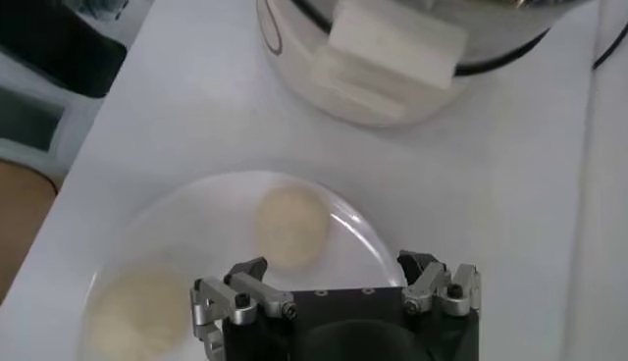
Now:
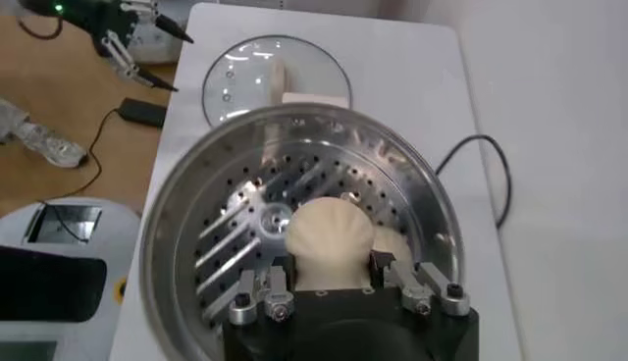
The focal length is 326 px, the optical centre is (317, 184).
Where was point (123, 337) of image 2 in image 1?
[158, 22]
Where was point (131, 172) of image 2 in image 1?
out of view
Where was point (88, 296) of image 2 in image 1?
[103, 76]
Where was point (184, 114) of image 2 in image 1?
out of view
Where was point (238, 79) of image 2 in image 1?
out of view
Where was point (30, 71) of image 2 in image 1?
out of view
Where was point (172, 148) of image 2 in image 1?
out of view
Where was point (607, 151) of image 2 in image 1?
out of view
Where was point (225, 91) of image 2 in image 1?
out of view
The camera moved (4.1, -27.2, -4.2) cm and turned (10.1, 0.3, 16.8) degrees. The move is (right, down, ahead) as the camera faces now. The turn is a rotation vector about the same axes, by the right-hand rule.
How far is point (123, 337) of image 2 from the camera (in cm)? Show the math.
In image 1: (158, 22)
Lens distortion: small
With the camera's turn undone = (158, 22) rotated by (-10.1, -0.3, -16.8) degrees = (135, 136)
Parallax in y = 136 - 337 = -201 px
Pixels from centre = 136 - 184 = -48 px
Depth = (focal length * move down - pixels from centre * move ahead) / parallax = (326 * (-27.2) - (-48) * (-4.2)) / (-201) = (-8867.2 - 201.6) / (-201) = -9068.8 / (-201) = 45.1 cm
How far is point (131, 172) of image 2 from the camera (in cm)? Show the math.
In image 1: out of view, so can't triangulate
Depth by eye ~ 133.0 cm
